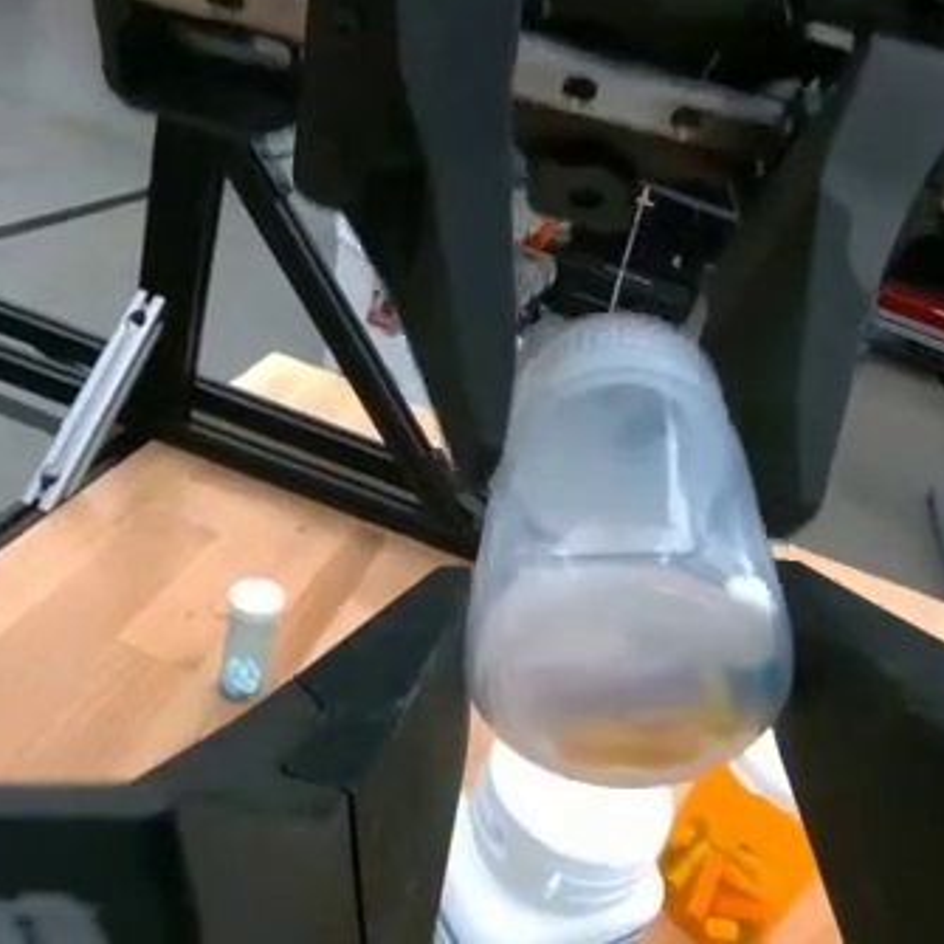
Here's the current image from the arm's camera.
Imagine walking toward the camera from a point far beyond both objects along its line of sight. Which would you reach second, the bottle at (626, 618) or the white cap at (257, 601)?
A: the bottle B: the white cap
A

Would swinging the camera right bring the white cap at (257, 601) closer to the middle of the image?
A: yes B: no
B

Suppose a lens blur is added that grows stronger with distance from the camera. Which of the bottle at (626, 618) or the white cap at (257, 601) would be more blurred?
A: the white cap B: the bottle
A

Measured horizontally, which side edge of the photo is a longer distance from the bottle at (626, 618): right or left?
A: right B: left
B

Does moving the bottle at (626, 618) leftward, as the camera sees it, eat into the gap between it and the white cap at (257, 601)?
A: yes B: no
A

